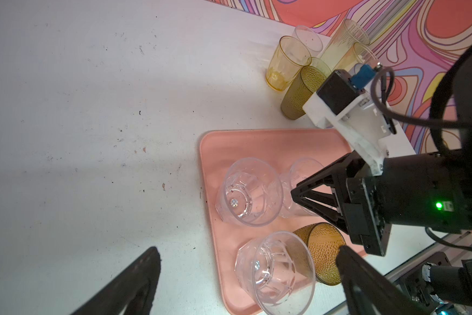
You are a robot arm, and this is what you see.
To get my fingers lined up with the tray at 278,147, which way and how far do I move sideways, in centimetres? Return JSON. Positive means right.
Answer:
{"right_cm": 6.6}
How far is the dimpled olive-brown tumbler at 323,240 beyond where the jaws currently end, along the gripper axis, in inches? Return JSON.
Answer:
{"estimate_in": 4.5}
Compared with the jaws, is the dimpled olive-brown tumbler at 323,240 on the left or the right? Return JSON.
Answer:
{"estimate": "right"}
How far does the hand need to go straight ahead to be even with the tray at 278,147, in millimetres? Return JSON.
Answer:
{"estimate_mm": 291}
